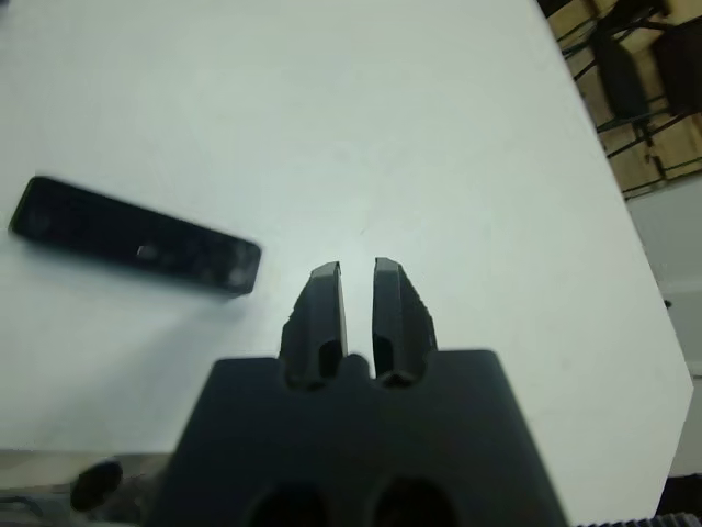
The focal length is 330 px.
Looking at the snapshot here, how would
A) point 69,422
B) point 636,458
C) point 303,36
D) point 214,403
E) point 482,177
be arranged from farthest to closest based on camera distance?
point 636,458, point 482,177, point 303,36, point 69,422, point 214,403

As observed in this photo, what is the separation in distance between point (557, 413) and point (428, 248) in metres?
0.203

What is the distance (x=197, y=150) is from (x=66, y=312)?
96 millimetres

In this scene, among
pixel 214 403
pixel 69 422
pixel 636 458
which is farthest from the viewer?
pixel 636 458

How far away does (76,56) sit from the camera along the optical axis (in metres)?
0.146

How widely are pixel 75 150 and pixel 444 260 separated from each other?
0.731 ft

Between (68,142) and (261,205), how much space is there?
0.086m

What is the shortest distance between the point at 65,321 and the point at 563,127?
0.508 metres

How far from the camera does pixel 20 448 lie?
11.6 centimetres

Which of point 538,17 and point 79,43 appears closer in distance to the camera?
point 79,43

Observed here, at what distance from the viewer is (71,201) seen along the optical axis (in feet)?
0.417

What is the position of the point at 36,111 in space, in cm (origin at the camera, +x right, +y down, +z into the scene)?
(-14.1, -7.4, 13.5)

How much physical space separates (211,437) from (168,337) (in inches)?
4.68

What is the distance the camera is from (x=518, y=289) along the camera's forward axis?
295 mm

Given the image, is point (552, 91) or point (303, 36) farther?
point (552, 91)

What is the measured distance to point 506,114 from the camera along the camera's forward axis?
13.26 inches

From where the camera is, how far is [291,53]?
0.685 feet

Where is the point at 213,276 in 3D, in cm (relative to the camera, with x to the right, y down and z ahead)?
(-6.9, -0.3, 15.0)

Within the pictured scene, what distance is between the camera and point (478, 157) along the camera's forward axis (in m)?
0.297

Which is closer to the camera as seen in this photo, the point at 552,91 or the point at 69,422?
the point at 69,422

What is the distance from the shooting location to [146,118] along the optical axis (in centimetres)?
15.8

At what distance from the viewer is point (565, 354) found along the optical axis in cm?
32.2

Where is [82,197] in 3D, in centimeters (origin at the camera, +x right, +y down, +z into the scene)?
(-11.2, -3.4, 12.9)
